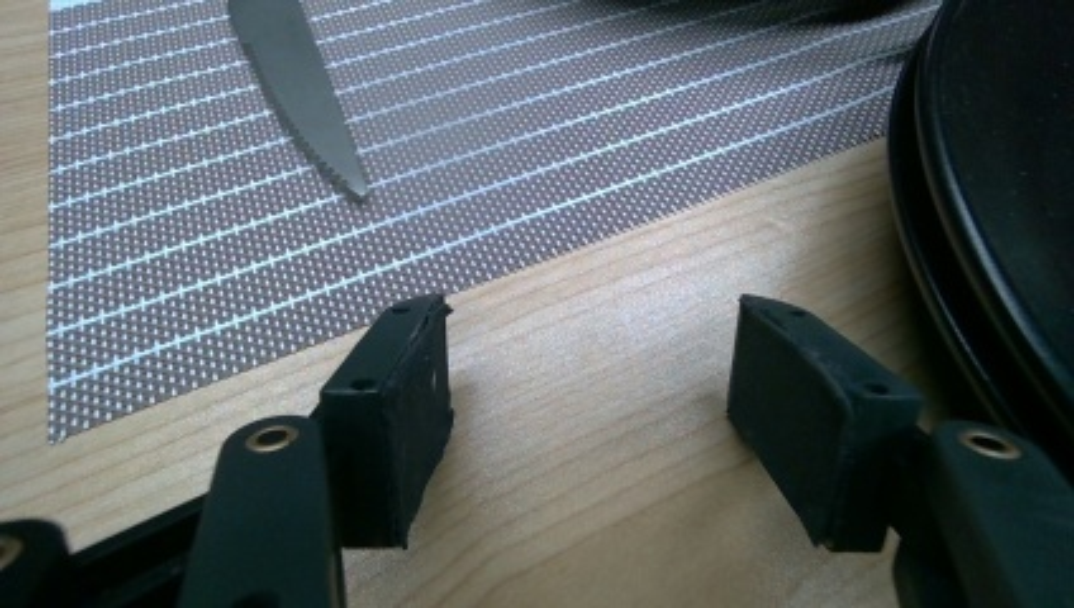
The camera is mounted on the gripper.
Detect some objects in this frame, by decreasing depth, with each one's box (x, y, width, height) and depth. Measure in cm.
- gray knife blade: [228, 0, 142, 200], 16.2 cm
- gray woven placemat: [48, 0, 887, 441], 12.5 cm
- black round plate: [889, 0, 185, 469], 10.2 cm

